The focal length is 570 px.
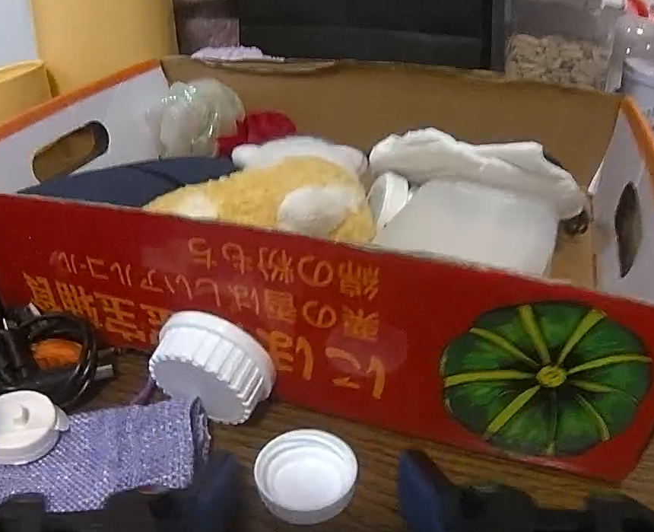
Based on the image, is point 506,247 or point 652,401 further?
point 506,247

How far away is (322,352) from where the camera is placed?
170 millimetres

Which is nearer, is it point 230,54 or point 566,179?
point 566,179

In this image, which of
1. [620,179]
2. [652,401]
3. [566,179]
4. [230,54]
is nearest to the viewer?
[652,401]

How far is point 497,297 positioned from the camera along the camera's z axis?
137mm

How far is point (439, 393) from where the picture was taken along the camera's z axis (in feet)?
0.527

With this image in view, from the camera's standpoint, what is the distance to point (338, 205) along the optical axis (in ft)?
0.664

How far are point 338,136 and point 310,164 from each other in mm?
171

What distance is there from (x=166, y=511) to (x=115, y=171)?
0.216 metres

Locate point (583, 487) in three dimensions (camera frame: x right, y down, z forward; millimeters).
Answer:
(82, 68, 157)

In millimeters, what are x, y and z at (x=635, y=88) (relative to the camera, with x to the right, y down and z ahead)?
(275, -165, 440)

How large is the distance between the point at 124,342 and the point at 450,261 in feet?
0.434

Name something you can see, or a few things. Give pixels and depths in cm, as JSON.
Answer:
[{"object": "small white plastic bottle cap", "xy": [305, 475], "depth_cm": 15.7}]

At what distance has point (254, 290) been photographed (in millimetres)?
166

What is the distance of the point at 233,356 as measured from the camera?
16.7cm

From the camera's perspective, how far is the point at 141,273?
18.0 cm

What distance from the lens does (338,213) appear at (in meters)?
0.202

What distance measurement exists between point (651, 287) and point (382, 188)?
4.57 inches
